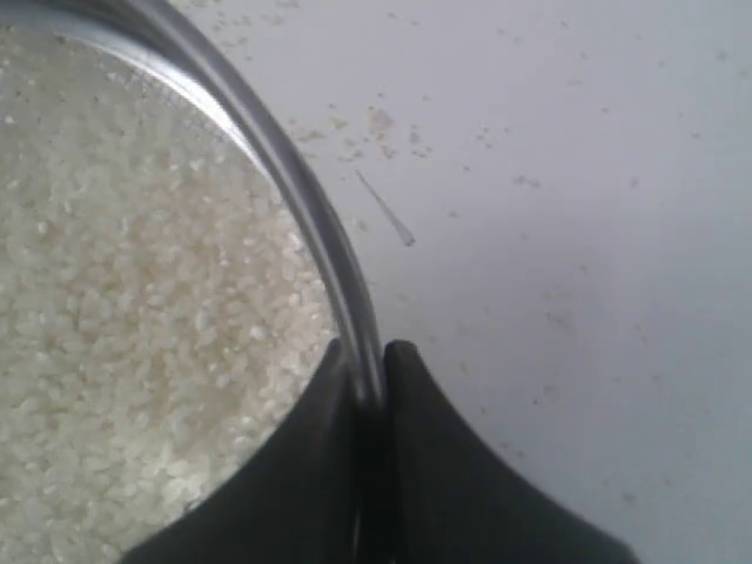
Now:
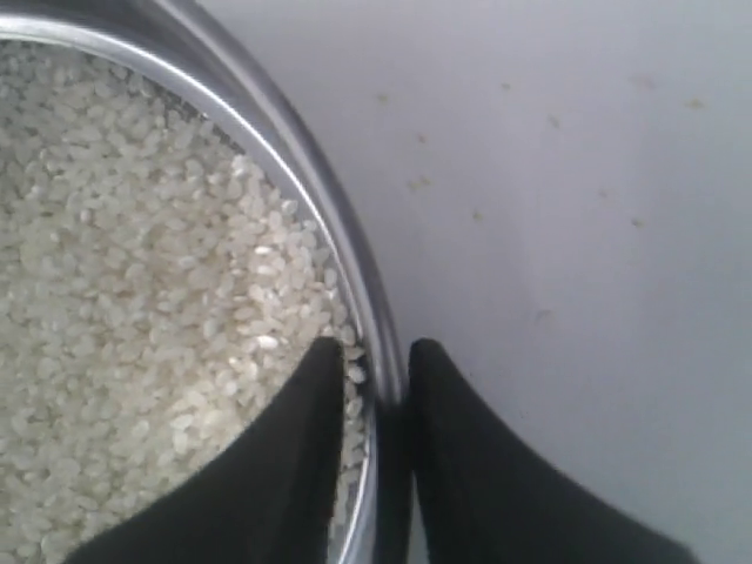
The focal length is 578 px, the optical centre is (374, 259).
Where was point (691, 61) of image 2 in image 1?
[739, 44]
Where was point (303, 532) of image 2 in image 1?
on the gripper
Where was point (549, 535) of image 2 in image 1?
on the gripper
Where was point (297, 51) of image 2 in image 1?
out of view
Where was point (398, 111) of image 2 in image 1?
[559, 31]
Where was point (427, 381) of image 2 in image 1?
on the gripper
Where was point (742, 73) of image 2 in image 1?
out of view
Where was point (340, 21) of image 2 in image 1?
out of view
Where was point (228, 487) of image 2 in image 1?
on the gripper
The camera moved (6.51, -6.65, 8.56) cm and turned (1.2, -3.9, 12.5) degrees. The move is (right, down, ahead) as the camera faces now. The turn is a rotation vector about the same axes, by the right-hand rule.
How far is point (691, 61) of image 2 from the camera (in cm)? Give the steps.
Match in image 1: (739, 44)
Lens distortion: small
With the camera's turn undone = (739, 44) rotated by (-1.2, 3.9, -12.5) degrees = (735, -32)
Parallax in y = -32 − 61 = -93 px
Pixels from centre = -32 − 259 = -291 px
Depth = (focal length × move down − pixels from centre × move ahead) ÷ parallax = (578 × (-6.65) − (-291) × 8.56) ÷ (-93) = (-3843.7 − (-2490.96)) ÷ (-93) = -1352.74 ÷ (-93) = 14.5 cm
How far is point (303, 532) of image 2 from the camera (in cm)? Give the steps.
Match in image 1: it moves with the camera, so can't triangulate
Estimated depth ≈ 7.7 cm
